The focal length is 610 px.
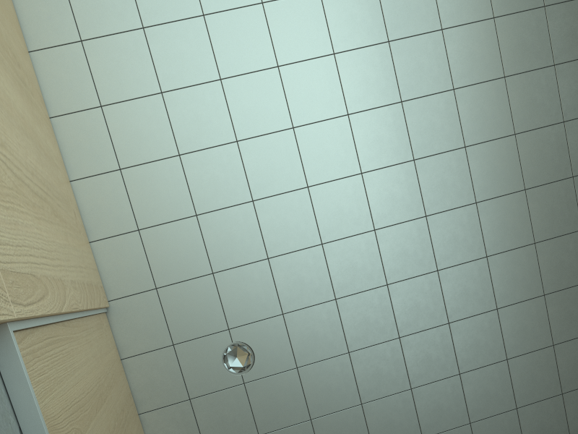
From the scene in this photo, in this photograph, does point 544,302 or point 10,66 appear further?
point 544,302

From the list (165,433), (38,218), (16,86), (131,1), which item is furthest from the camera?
(131,1)

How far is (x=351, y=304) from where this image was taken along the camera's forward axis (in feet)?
11.8

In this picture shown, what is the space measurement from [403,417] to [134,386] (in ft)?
5.28

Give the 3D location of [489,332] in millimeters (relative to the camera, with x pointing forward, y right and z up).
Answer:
(3728, 1232, -690)

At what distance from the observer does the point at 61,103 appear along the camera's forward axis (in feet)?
11.3

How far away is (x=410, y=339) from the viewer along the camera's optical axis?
363 cm

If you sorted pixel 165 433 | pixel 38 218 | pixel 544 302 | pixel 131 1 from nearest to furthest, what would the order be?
1. pixel 38 218
2. pixel 165 433
3. pixel 131 1
4. pixel 544 302

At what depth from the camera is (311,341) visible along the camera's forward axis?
139 inches

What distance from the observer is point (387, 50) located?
12.5ft

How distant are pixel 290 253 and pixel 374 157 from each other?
73 cm

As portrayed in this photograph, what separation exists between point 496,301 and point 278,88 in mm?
1773

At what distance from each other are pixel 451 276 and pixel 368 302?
53 centimetres

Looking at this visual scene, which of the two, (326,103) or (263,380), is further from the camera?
(326,103)

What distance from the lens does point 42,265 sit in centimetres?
186

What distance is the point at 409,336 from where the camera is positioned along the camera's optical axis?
3.63m

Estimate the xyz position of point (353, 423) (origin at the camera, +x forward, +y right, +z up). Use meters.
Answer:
(3.51, 0.39, -1.20)

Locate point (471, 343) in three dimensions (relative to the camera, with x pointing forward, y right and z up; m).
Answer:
(3.70, 1.12, -0.75)

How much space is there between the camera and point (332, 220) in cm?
363

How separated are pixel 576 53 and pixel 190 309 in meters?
2.72

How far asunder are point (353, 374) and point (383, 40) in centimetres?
186

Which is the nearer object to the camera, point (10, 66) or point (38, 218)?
point (38, 218)

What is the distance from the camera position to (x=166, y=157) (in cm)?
350
